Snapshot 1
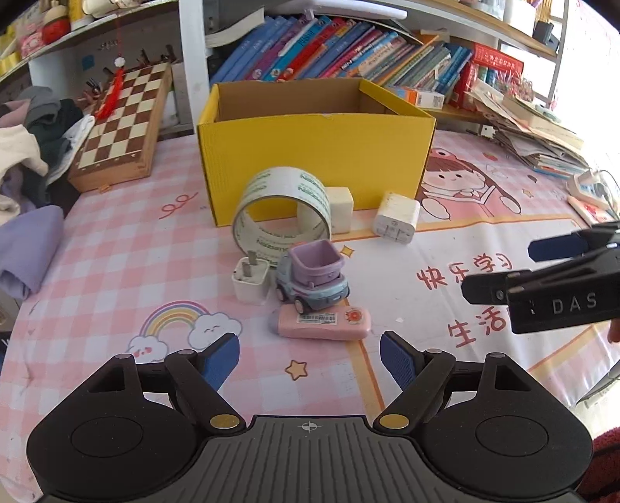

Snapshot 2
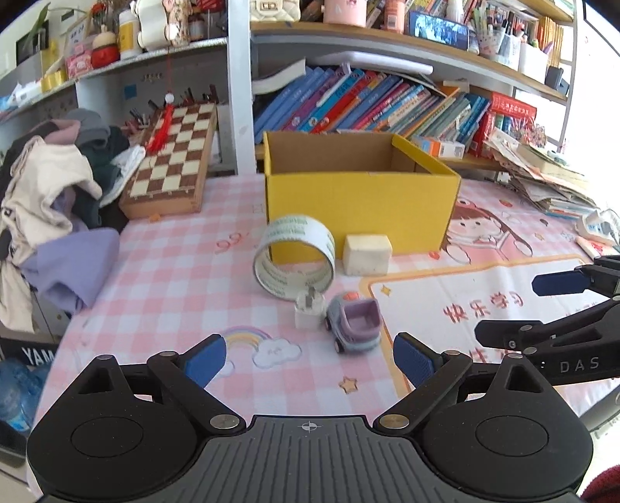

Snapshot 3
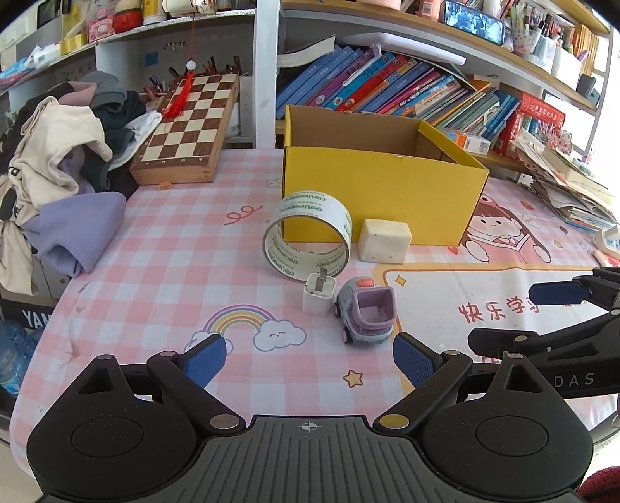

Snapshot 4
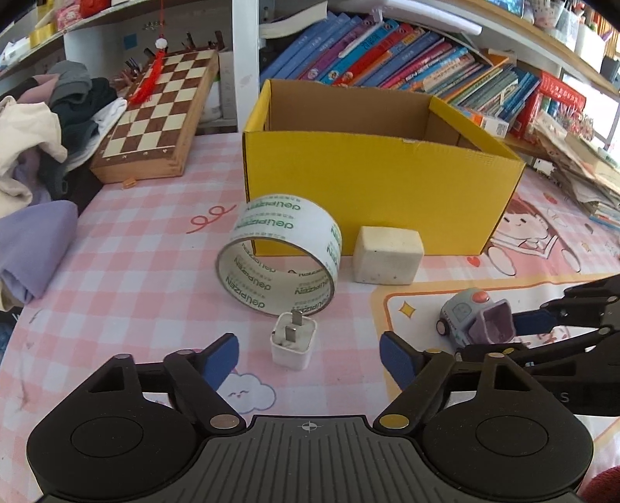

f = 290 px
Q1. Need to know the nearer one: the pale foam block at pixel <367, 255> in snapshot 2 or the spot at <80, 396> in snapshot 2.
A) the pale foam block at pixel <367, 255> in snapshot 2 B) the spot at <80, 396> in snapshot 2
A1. B

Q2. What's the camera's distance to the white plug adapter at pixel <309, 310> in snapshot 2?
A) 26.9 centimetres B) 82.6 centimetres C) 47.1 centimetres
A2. A

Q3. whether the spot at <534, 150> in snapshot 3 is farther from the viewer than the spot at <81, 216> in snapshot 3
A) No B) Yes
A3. B

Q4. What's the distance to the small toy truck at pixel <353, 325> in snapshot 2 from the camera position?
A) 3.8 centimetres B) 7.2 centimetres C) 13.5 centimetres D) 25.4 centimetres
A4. D

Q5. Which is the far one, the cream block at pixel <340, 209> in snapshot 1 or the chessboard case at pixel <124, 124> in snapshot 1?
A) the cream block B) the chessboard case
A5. B

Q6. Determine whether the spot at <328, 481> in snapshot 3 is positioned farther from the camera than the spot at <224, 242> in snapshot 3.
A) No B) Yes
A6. A

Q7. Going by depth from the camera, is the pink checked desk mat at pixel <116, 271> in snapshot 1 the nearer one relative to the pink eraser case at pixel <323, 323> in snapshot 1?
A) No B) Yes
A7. A

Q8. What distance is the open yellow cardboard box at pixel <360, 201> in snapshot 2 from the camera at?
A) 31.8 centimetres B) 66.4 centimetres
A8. A

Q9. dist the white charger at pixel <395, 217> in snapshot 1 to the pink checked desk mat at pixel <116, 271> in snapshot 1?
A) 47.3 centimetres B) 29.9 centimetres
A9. B

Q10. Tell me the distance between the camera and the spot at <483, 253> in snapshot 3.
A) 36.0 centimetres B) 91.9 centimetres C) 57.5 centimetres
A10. A

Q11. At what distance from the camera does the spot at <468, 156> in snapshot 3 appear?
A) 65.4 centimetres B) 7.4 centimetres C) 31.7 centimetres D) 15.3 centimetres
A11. C

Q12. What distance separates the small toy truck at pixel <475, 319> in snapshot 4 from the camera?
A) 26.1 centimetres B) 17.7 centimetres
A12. B

